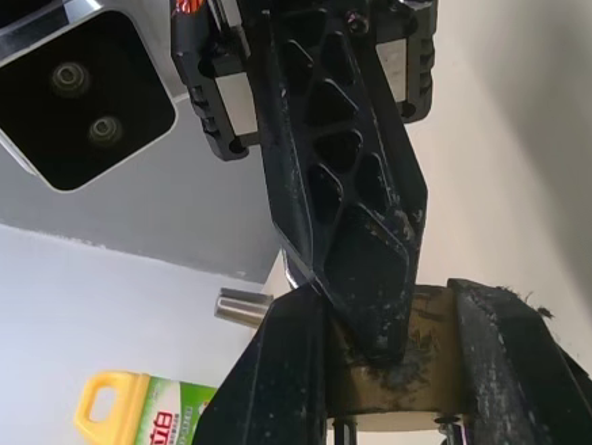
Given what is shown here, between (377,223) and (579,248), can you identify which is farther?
(579,248)

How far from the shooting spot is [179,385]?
711mm

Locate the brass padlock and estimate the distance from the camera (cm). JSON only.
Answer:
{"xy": [388, 379], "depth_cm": 8.3}

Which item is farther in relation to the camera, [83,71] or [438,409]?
[83,71]

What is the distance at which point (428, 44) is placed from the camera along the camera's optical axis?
5.06 inches

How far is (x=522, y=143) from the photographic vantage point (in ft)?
0.823

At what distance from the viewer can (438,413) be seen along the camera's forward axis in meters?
0.082

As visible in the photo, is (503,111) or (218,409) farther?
(503,111)

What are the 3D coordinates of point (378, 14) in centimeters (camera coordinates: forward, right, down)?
(12.2, 1.9, -4.7)

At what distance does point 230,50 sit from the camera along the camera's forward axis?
4.59 inches

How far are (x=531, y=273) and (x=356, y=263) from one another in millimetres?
157

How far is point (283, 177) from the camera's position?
0.344 ft

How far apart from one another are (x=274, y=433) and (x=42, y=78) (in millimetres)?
104

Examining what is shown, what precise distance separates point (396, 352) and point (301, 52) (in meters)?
0.061

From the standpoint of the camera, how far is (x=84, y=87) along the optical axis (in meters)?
0.135

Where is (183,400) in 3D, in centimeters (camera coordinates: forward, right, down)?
(69.6, -14.5, 23.3)

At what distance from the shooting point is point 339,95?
0.340 feet

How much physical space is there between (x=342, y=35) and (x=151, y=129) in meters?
0.067
